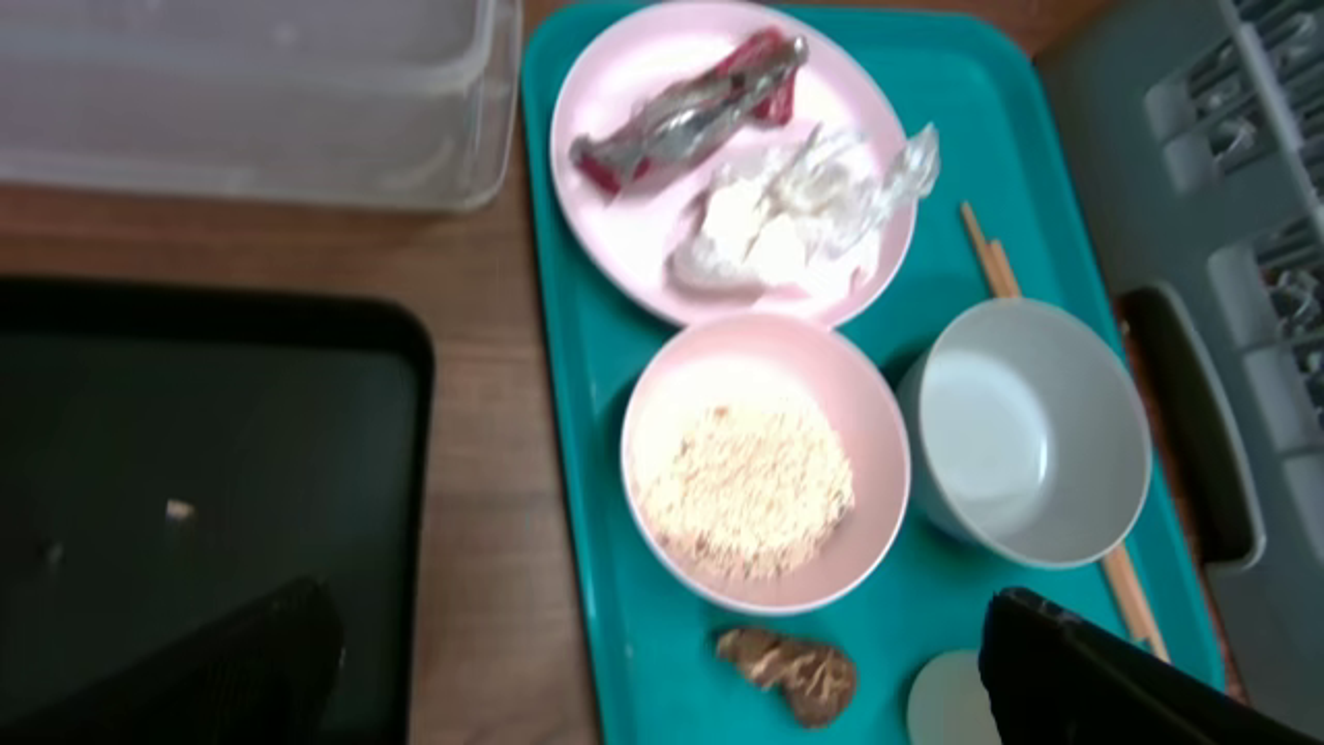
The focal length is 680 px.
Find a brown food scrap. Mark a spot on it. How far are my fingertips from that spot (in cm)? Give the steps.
Where the fingertips would meet: at (657, 612), depth ≈ 9.5 cm
Brown food scrap: at (789, 663), depth ≈ 26.4 cm
Ahead = object depth - fingertip depth = 26.4 - 9.5 = 16.9 cm
Right of the fingertips ≈ 5.0 cm
Down from the fingertips ≈ 8.0 cm
Distance = sqrt(ahead^2 + right^2 + down^2) = sqrt(16.9^2 + 5.0^2 + 8.0^2) = 19.4 cm
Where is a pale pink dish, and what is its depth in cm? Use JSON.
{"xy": [673, 38], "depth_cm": 35.0}
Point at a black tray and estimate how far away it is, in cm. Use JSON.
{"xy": [228, 404], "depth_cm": 27.0}
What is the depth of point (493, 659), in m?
0.271
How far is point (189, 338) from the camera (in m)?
0.272
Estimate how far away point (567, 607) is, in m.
0.282
